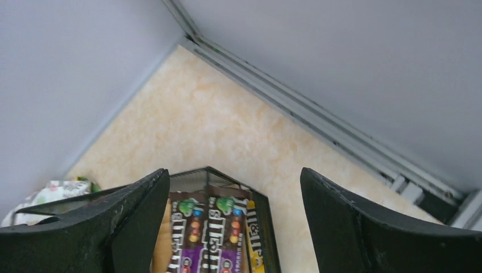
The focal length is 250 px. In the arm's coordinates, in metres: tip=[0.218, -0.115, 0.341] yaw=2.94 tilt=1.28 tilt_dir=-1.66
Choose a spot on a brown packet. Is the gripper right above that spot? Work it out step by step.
Brown packet: at (228, 199)
Spot straight below the gripper: (302, 216)
Offset right in the image: about -0.065 m
Offset up in the image: about 0.007 m
Image right, in the arm's axes = (cos(yaw), sin(yaw)) = (cos(2.94), sin(2.94)) = (-0.980, 0.200)
Image up, in the arm's axes = (-sin(yaw), cos(yaw)) = (-0.200, -0.980)
Move = offset right * image right + offset up * image up = -0.065 * (-0.980, 0.200) + 0.007 * (-0.200, -0.980) = (0.062, -0.020) m
Target = tip + move = (0.218, -0.115) + (0.062, -0.020) = (0.280, -0.135) m
Length of the move = sqrt(0.062^2 + (-0.020)^2) = 0.065 m
Lined up (within 0.02 m)? 0.065 >= 0.02, so no
